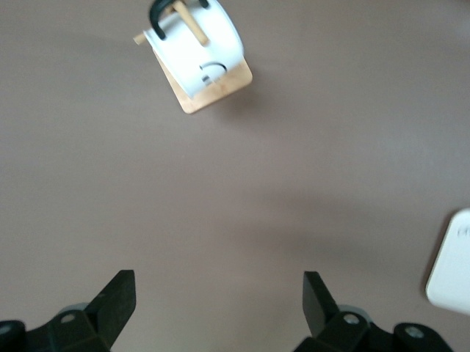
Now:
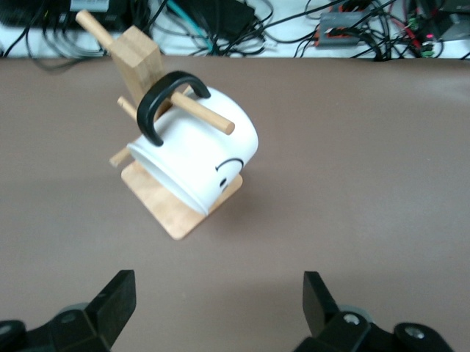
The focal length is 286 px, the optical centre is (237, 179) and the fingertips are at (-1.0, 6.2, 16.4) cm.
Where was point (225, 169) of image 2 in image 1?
[208, 70]
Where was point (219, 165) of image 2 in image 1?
[203, 65]
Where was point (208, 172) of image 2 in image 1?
[194, 69]
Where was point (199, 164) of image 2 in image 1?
[187, 61]
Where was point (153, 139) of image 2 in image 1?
[158, 33]
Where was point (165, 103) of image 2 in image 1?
[171, 6]
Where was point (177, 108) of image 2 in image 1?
[178, 13]
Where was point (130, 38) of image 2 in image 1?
out of view
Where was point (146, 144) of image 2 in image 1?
[154, 35]
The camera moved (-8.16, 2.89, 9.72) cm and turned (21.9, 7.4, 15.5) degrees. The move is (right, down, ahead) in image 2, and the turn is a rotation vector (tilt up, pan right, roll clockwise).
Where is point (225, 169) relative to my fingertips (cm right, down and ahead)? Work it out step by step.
Same point in image 1: (208, 70)
Lens distortion: small
With the camera's turn undone = (208, 70) rotated by (-21.9, -7.4, -15.5) degrees = (160, 198)
Shift in x = 160 − 225 = -65 px
Pixels from centre = 160 − 237 = -77 px
Depth = (focal length × move right − pixels from centre × move ahead) ÷ shift = (286 × (-8.16) − (-77) × 9.72) ÷ (-65) = (-2333.76 − (-748.44)) ÷ (-65) = -1585.32 ÷ (-65) = 24.4 cm
Right of the camera = (x − centre x) × depth ÷ focal length = (225 − 237) × 24.4 ÷ 286 = -1.0 cm
Down from the camera = (y − centre y) × depth ÷ focal length = (169 − 179) × 24.4 ÷ 286 = -0.9 cm
Offset = (right, down, depth) − fingertips = (-1.0, -0.9, 24.4) − (-1.0, 6.2, 16.4) = (0.0, -7.1, 8.0) cm
Is that point where the fingertips would close? no
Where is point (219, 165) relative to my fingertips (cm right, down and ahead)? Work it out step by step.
Same point in image 1: (203, 65)
Lens distortion: small
With the camera's turn undone = (203, 65) rotated by (-21.9, -7.4, -15.5) degrees = (154, 195)
Shift in x = 154 − 219 = -65 px
Pixels from centre = 154 − 237 = -83 px
Depth = (focal length × move right − pixels from centre × move ahead) ÷ shift = (286 × (-8.16) − (-83) × 9.72) ÷ (-65) = (-2333.76 − (-806.76)) ÷ (-65) = -1527 ÷ (-65) = 23.5 cm
Right of the camera = (x − centre x) × depth ÷ focal length = (219 − 237) × 23.5 ÷ 286 = -1.5 cm
Down from the camera = (y − centre y) × depth ÷ focal length = (165 − 179) × 23.5 ÷ 286 = -1.2 cm
Offset = (right, down, depth) − fingertips = (-1.5, -1.2, 23.5) − (-1.0, 6.2, 16.4) = (-0.5, -7.4, 7.1) cm
Is that point where the fingertips would close? no
